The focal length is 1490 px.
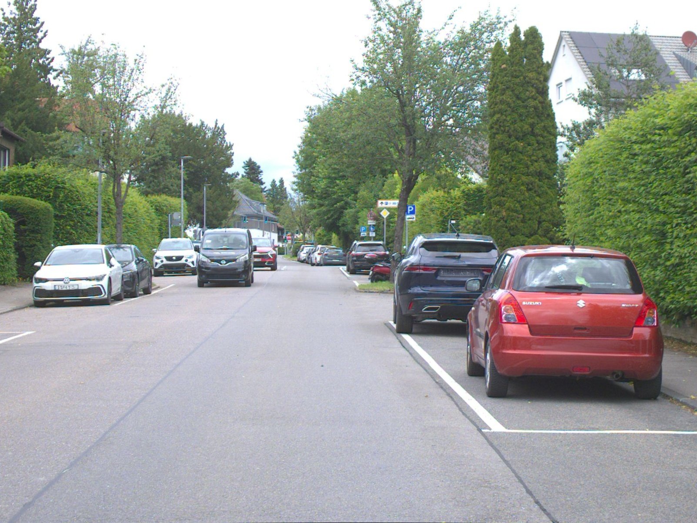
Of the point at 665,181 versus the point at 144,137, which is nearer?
the point at 665,181

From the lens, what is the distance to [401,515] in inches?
333

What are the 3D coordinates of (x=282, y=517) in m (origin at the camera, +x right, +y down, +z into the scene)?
(-0.37, 1.42, 8.35)

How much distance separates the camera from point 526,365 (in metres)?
14.0

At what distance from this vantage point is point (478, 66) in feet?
149

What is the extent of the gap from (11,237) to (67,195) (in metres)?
12.9

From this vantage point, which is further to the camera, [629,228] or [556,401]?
[629,228]

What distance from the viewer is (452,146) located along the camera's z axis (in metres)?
45.4

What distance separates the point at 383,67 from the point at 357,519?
40821mm

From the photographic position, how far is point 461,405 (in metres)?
13.9

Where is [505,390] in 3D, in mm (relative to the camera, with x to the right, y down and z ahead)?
(1504, 1229, 14328)

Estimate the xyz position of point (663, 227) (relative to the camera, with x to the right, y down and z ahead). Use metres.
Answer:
(4.27, -0.46, 20.20)

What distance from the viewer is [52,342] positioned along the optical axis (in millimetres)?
21501

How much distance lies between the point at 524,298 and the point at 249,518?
6.52 metres

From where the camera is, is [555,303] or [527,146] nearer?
[555,303]

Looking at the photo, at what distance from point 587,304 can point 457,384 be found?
2301mm

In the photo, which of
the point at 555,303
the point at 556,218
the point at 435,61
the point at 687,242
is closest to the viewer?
the point at 555,303

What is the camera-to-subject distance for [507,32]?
148ft

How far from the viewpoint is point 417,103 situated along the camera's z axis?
47.0 meters

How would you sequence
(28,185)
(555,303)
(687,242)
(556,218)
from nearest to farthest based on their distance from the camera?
(555,303)
(687,242)
(556,218)
(28,185)

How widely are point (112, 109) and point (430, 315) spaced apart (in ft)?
81.1

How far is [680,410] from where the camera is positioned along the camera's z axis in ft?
45.4

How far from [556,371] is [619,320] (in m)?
0.76
